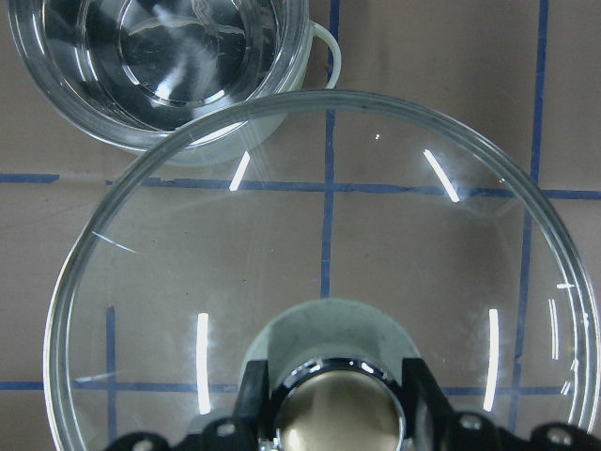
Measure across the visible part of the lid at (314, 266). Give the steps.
Physical span ~ 23.3 cm
Opposite edges: (61, 274), (578, 258)
Span in the image = sqrt((578 - 61)**2 + (274 - 258)**2) = 517 px
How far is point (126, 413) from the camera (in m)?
0.51
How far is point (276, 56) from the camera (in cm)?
36.4
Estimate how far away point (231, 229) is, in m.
0.49
